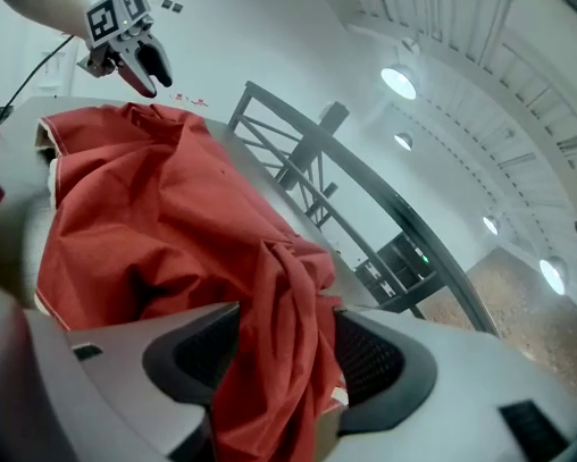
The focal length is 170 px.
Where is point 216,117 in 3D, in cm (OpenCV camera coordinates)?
(-101.8, -159.1, 201.7)

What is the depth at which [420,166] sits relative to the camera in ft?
13.30

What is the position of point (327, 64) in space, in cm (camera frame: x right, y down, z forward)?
(69.3, -286.8, 216.7)

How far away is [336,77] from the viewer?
2.53 m

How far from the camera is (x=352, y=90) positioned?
3.02m

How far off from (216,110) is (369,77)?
356.0 cm

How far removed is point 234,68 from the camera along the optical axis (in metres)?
1.59

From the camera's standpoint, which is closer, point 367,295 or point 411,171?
point 367,295

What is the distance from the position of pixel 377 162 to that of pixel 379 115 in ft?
5.07

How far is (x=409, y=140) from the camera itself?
3.28 meters

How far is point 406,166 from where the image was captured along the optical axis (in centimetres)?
429.5

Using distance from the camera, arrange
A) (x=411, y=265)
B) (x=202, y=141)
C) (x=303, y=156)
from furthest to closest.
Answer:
1. (x=411, y=265)
2. (x=303, y=156)
3. (x=202, y=141)

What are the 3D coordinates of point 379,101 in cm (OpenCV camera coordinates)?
(266.8, -369.7, 384.3)

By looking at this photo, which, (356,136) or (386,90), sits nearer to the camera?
(386,90)

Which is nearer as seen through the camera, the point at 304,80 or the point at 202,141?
the point at 202,141

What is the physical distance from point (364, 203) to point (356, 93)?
3.18 meters

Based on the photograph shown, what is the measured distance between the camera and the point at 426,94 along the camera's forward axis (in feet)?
7.57

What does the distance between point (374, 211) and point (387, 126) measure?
2705 mm

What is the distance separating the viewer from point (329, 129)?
1.69 m

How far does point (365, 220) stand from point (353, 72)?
13.616ft

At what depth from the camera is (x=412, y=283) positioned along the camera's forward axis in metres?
5.09

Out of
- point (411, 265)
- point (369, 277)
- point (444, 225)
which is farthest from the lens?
point (369, 277)

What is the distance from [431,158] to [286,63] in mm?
4568
